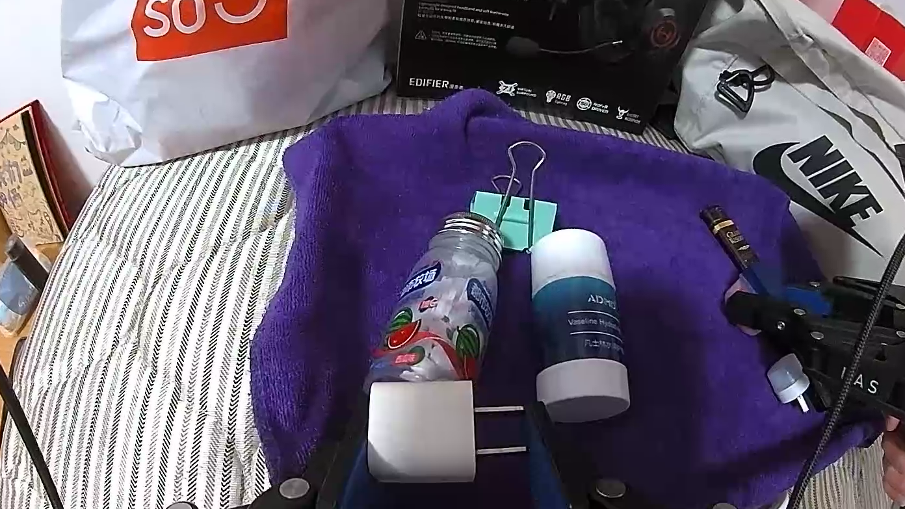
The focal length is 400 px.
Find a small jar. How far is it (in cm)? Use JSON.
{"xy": [437, 332], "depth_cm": 12.9}
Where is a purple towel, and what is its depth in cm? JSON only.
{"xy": [704, 432], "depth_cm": 16.0}
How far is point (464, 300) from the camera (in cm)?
13.8
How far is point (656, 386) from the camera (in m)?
0.169
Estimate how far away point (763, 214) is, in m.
0.234
